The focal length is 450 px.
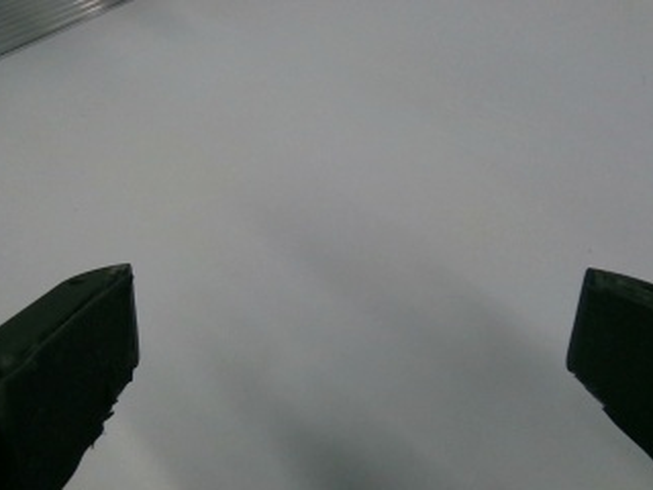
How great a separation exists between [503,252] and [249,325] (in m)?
0.11

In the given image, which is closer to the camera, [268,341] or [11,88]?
[268,341]

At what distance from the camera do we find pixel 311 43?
0.936 feet

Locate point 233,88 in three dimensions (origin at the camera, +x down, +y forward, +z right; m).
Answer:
(-0.092, 0.258, -0.055)

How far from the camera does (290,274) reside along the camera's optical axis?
0.587 feet

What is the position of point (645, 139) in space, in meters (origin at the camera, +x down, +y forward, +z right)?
(-0.051, 0.221, 0.156)

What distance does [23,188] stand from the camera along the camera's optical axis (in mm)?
213

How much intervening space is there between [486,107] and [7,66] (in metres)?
0.30

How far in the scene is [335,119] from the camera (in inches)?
9.35

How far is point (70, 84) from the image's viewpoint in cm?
26.6

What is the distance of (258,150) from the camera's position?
0.738 feet

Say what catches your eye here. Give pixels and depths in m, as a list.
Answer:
- plain white table [364, 154]: 0.221 m

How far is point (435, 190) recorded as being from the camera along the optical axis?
20.4 cm

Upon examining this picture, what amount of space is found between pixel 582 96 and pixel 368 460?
22.0 centimetres

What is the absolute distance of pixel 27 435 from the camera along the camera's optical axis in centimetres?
5.7

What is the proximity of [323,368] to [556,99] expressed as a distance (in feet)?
0.64

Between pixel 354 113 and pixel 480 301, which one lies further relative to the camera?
pixel 354 113

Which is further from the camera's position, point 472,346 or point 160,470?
point 472,346
